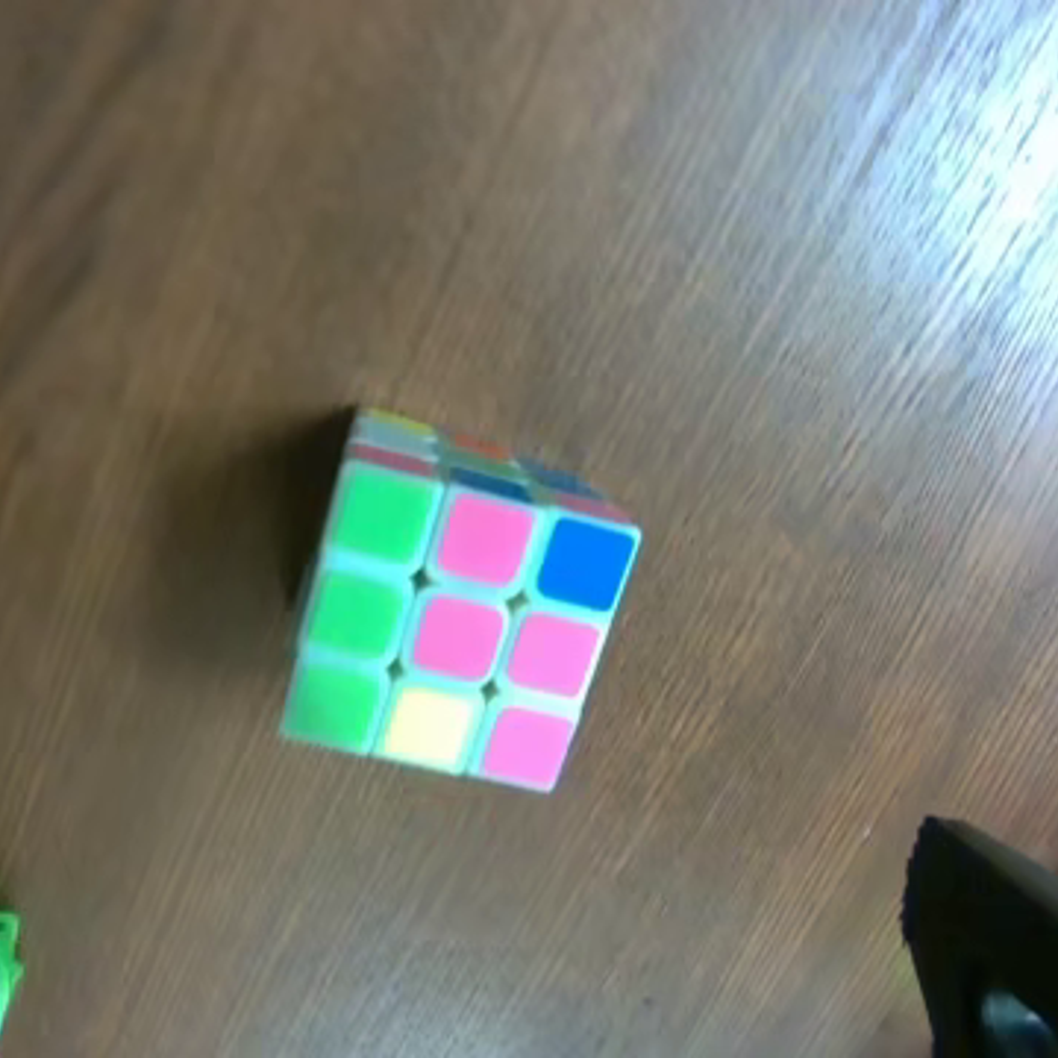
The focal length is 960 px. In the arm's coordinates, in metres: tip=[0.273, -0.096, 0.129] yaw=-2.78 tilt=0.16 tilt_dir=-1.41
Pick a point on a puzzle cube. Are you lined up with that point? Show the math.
Puzzle cube: at (477, 553)
Going straight down, the gripper lands at: (380, 593)
Gap right in the image ≈ 0.018 m
Gap up in the image ≈ 0.007 m
Image right, in the arm's axes = (cos(yaw), sin(yaw)) = (cos(-2.78), sin(-2.78)) = (-0.935, -0.354)
Image up, in the arm's axes = (-sin(yaw), cos(yaw)) = (0.354, -0.935)
Move = gap right × image right + gap up × image up = 0.018 × (-0.935, -0.354) + 0.007 × (0.354, -0.935) = (-0.014, -0.013) m
Target = tip + move = (0.273, -0.096) + (-0.014, -0.013) = (0.259, -0.109) m
Length of the move = √((-0.014)² + (-0.013)²) = 0.019 m
Lined up (within 0.02 m)? 0.019 < 0.02, so yes
